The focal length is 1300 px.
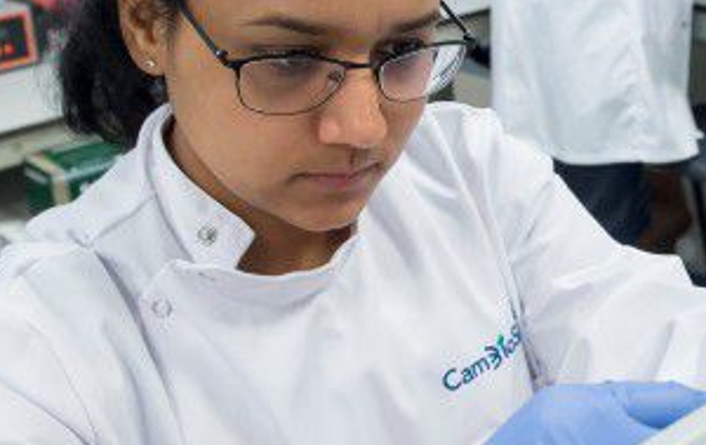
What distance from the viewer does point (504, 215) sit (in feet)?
3.86

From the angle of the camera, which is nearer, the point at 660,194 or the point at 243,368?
the point at 243,368

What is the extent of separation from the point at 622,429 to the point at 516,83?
2.06 m

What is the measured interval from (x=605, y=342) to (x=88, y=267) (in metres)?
0.45

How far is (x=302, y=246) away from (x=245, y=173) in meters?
0.16

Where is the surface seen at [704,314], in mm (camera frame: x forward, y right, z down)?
(1095, 299, 79)

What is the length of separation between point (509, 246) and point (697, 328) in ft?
0.61

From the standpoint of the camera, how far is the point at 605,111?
251 cm

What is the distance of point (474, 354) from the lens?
109cm

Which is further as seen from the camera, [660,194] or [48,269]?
[660,194]

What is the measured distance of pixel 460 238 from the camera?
44.6 inches

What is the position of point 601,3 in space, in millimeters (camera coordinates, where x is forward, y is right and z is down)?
(2455, 476, -420)

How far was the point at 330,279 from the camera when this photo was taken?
102 cm

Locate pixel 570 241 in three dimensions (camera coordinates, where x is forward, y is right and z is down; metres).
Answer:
(1.17, 0.20, 0.02)

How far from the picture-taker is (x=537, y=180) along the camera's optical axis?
1.19m

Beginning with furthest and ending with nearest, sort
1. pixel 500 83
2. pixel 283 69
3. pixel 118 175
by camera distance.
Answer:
pixel 500 83 → pixel 118 175 → pixel 283 69

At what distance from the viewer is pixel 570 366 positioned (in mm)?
1158

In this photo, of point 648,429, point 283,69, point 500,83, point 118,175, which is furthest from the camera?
point 500,83

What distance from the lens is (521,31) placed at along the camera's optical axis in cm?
260

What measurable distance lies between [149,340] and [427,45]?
292mm

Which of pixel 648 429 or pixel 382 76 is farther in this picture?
pixel 382 76

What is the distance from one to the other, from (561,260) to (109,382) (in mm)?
429

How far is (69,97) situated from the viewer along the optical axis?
1.14 metres
